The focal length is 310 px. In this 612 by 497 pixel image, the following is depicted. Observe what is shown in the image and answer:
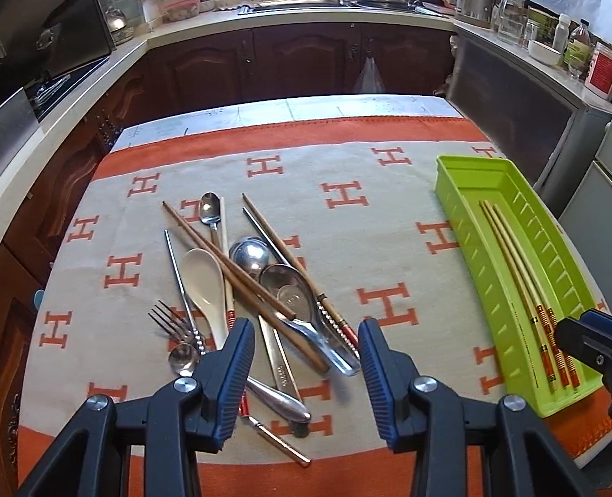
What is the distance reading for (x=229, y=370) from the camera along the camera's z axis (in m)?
0.088

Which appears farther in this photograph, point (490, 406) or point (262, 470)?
point (262, 470)

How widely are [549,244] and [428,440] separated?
1.040 feet

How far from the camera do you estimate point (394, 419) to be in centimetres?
7.0

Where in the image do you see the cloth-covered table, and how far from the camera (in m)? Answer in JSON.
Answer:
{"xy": [366, 162], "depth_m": 0.390}

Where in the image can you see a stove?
(54,82)

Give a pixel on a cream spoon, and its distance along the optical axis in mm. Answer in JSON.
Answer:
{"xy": [205, 278], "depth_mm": 269}

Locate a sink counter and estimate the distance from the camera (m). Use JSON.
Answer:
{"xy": [316, 12], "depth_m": 0.760}

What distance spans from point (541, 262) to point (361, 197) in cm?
22.9

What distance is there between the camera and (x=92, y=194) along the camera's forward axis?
37.5cm

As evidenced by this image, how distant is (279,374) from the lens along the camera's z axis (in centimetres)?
22.6

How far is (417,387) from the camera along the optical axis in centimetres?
7.6

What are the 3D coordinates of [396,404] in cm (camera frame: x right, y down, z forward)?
(2.4, 4.2, 7.3)

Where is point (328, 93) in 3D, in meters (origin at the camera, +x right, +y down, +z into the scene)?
(0.079, -0.548, 0.992)

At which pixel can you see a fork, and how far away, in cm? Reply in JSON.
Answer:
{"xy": [172, 323], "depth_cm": 25.5}

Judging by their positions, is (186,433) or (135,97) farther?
(135,97)

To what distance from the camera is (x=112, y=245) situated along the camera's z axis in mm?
313

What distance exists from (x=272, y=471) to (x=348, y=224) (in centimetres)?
24.5

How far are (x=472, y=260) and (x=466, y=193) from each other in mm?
118

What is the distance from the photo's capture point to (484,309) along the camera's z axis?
0.252m

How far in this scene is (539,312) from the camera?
0.237 m

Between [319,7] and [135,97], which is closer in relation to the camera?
[135,97]
